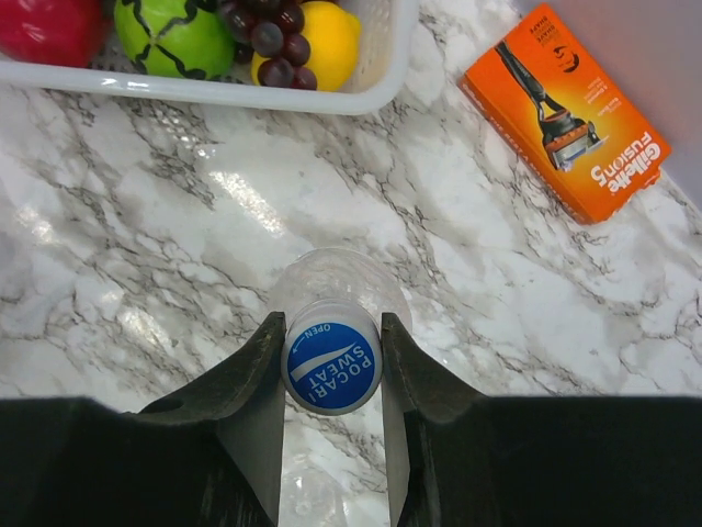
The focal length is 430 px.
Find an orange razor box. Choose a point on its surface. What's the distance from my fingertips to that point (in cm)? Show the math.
Where the fingertips would meet: pixel (336, 322), depth: about 14.9 cm
Orange razor box: pixel (538, 85), depth: about 37.3 cm
Forward = object depth - fingertip depth = 37.3 - 14.9 = 22.4 cm
Right of the fingertips: about 16.7 cm
Down from the fingertips: about -17.7 cm
Total distance = sqrt(forward^2 + right^2 + down^2) = sqrt(22.4^2 + 16.7^2 + (-17.7)^2) = 33.1 cm
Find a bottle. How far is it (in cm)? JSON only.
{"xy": [327, 345], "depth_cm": 12.1}
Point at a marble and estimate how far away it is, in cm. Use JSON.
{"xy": [155, 219], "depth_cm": 36.3}
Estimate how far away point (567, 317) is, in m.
0.395
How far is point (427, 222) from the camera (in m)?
0.384
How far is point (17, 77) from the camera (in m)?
0.255
